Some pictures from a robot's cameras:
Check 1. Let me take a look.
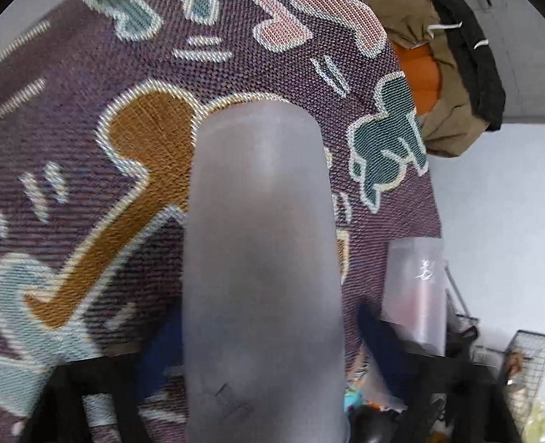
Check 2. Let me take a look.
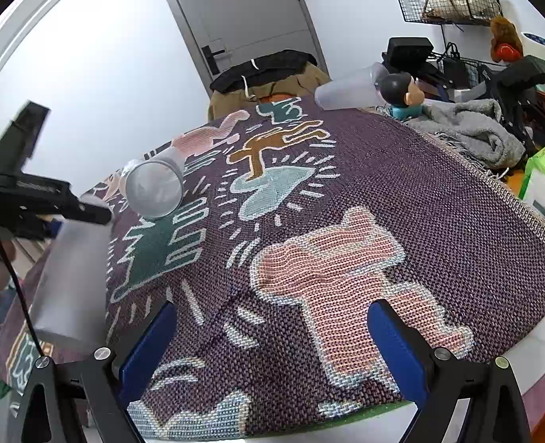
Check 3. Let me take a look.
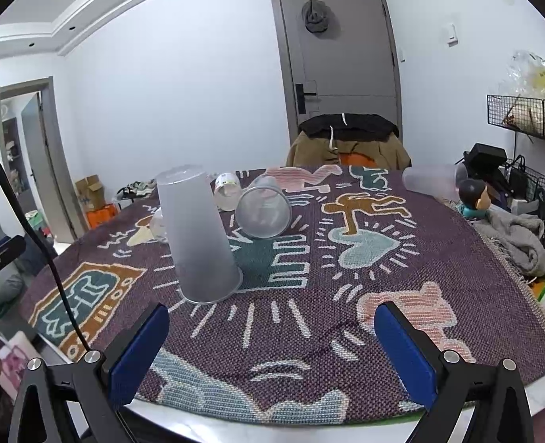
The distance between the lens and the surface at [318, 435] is 12.5 cm.
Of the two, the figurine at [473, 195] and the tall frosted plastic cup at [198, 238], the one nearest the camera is the tall frosted plastic cup.
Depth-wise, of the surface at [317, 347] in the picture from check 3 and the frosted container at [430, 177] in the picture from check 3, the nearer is the surface at [317, 347] in the picture from check 3.
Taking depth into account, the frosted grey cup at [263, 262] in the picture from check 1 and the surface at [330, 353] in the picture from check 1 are 4.2 cm apart.
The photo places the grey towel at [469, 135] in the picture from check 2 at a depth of 21.3 cm.
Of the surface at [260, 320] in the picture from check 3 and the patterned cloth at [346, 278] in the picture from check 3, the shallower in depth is the surface at [260, 320] in the picture from check 3.
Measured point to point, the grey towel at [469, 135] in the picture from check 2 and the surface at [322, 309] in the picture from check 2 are 27.4 cm apart.
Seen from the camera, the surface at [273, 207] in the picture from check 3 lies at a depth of 37.7 cm.
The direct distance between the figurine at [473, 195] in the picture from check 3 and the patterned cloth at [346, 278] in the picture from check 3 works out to 29.6 cm.
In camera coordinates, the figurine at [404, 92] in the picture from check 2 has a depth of 28.0 cm.
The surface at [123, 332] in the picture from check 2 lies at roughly 18.1 cm from the camera.
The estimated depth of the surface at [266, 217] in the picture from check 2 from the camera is 24.5 cm.
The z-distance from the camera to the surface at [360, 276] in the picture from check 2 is 15.6 cm.
